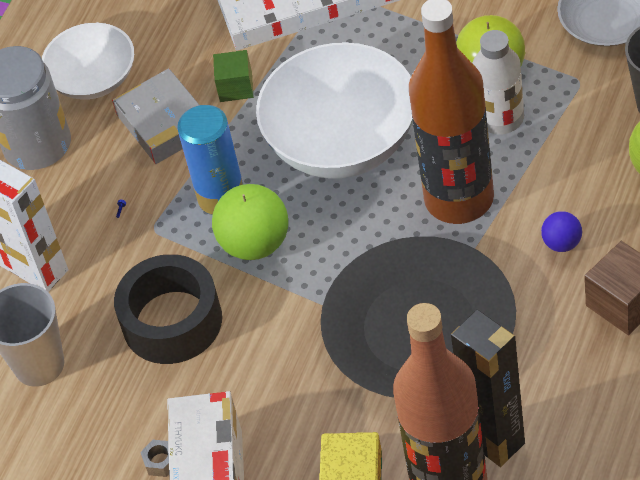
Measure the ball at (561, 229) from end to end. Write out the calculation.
Physical span ≈ 4.2 cm
Edge pixels: (561, 211), (561, 251)
Span in the image = 251 - 211 = 40 px
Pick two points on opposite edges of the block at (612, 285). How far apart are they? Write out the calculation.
Physical span ≈ 7.8 cm
Edge pixels: (612, 248), (612, 324)
Span in the image = 324 - 248 = 76 px
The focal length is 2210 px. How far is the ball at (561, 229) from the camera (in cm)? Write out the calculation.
Depth = focal length * physical span / span in the image = 2210 * 4.2 / 40 = 232.1 cm
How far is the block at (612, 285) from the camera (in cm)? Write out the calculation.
Depth = focal length * physical span / span in the image = 2210 * 7.8 / 76 = 226.8 cm
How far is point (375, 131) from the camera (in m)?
2.443
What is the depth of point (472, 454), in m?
2.074
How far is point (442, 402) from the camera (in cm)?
199.3
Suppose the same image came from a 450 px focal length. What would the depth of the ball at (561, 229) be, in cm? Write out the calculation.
Depth = focal length * physical span / span in the image = 450 * 4.2 / 40 = 47.2 cm
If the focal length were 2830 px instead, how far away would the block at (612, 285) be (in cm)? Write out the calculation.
Depth = focal length * physical span / span in the image = 2830 * 7.8 / 76 = 290.4 cm
